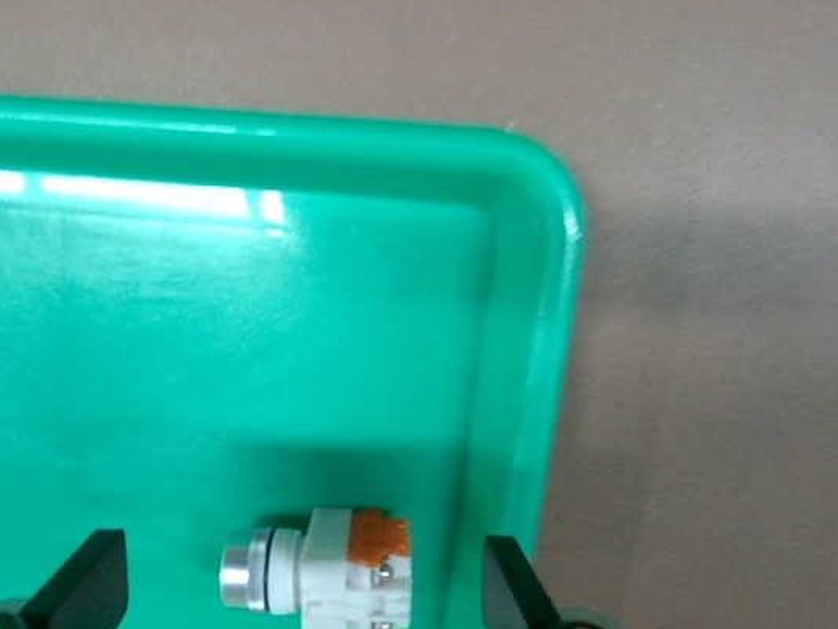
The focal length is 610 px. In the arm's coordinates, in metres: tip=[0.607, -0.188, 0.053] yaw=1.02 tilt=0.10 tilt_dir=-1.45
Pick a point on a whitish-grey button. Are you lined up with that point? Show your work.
Whitish-grey button: at (325, 575)
Spot straight below the gripper: (327, 489)
Offset right in the picture ≈ 0.003 m
Offset up in the picture ≈ -0.014 m
Picture right, in the arm's axes = (cos(yaw), sin(yaw)) = (cos(1.02), sin(1.02)) = (0.523, 0.852)
Picture up, in the arm's axes = (-sin(yaw), cos(yaw)) = (-0.852, 0.523)
Move = offset right × picture right + offset up × picture up = 0.003 × (0.523, 0.852) + (-0.014) × (-0.852, 0.523) = (0.013, -0.005) m
Goal = tip + move = (0.607, -0.188) + (0.013, -0.005) = (0.620, -0.193) m
Length of the move = √(0.013² + (-0.005)²) = 0.014 m
Lined up (within 0.02 m)? 0.014 < 0.02, so yes
